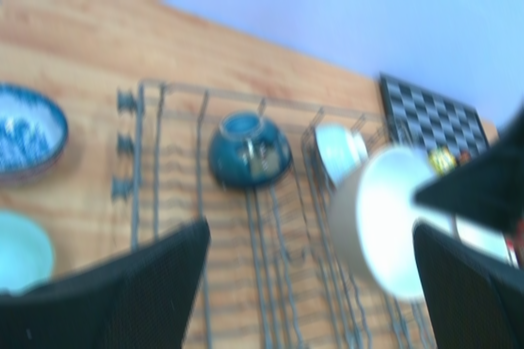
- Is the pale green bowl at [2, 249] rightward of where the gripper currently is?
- nope
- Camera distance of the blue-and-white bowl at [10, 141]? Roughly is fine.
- 16in
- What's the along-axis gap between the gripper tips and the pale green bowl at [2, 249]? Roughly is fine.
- 3in
